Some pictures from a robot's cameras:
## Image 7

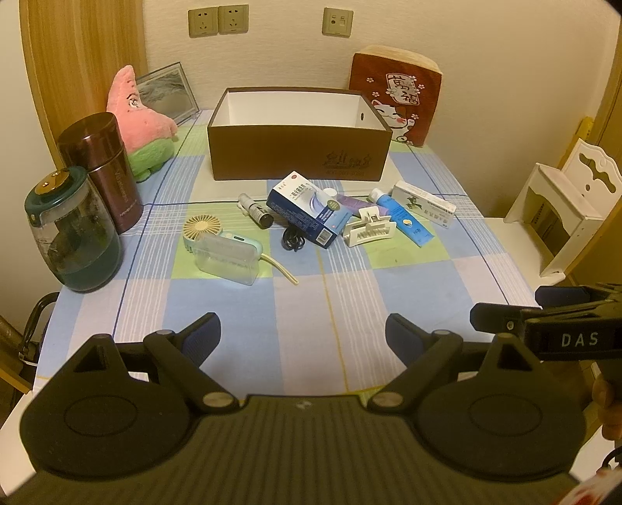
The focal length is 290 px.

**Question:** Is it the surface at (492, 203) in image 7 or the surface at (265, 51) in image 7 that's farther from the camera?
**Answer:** That's the surface at (492, 203) in image 7.

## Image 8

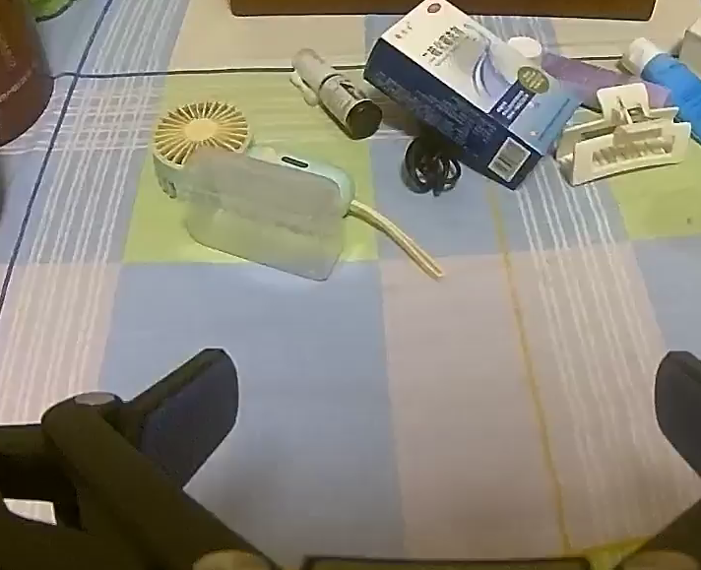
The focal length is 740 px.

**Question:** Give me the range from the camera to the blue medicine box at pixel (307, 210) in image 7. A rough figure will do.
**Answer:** Approximately 424 millimetres.

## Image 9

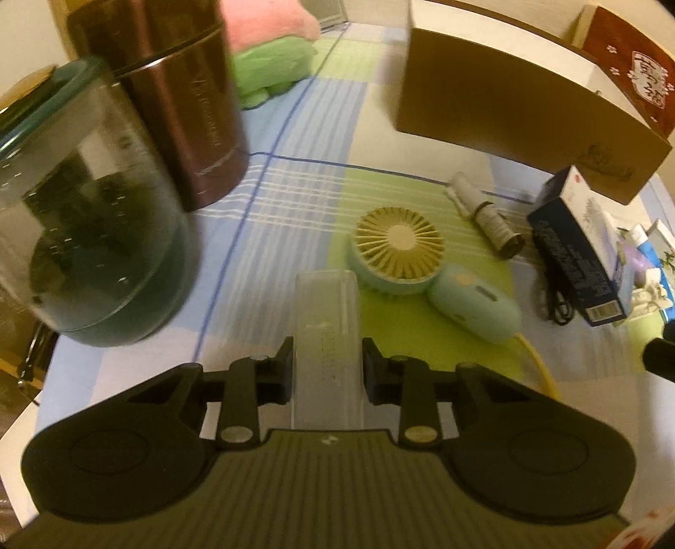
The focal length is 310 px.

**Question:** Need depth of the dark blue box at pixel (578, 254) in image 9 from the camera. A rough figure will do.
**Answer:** Roughly 179 millimetres from the viewpoint.

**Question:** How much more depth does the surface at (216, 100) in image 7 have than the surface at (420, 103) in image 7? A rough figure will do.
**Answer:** Depth difference is 160 millimetres.

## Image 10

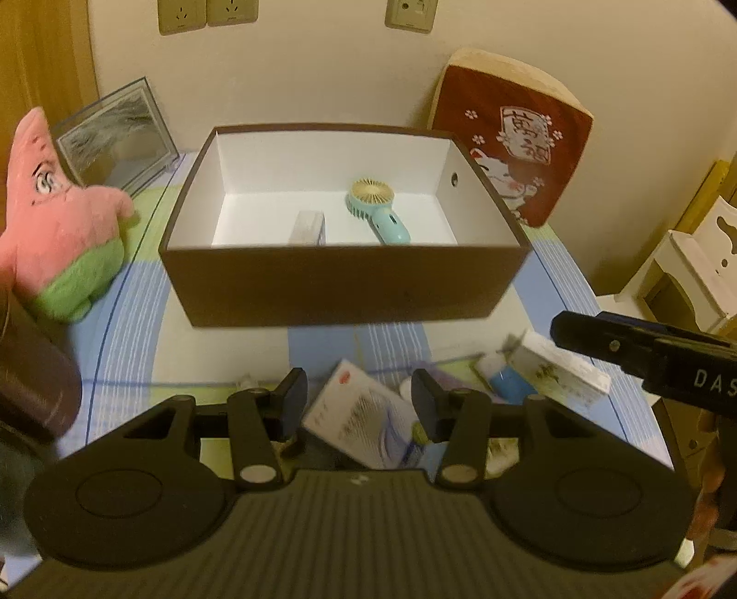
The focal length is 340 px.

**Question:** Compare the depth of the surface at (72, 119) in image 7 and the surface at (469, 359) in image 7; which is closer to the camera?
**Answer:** Going with the surface at (469, 359) in image 7.

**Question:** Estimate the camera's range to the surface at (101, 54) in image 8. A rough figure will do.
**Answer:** About 527 millimetres from the camera.

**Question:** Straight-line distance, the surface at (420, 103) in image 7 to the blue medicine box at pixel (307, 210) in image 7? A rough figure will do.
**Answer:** The distance is about 465 millimetres.

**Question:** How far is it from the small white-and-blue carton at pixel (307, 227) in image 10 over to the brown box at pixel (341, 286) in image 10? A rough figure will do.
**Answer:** About 102 millimetres, straight-line.

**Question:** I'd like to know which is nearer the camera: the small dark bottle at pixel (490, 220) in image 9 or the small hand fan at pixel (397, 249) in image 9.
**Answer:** Should be the small hand fan.

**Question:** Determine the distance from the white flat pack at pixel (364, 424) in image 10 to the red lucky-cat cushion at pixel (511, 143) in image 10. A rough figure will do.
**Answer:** Just about 432 millimetres.

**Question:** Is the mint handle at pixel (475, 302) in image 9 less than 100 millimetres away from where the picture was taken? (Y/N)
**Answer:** N.

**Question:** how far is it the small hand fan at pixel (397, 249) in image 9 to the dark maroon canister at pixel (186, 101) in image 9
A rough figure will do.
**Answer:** My estimate is 167 millimetres.

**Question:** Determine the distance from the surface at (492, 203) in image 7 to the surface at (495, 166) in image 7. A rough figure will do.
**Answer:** About 248 millimetres, straight-line.

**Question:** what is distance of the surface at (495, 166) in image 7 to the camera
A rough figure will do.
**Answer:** Depth: 1103 millimetres.

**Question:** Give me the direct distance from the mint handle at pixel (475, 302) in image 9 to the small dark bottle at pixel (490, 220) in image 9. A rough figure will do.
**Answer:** My estimate is 88 millimetres.

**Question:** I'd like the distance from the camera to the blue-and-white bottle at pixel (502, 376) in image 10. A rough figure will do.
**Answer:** 323 millimetres.

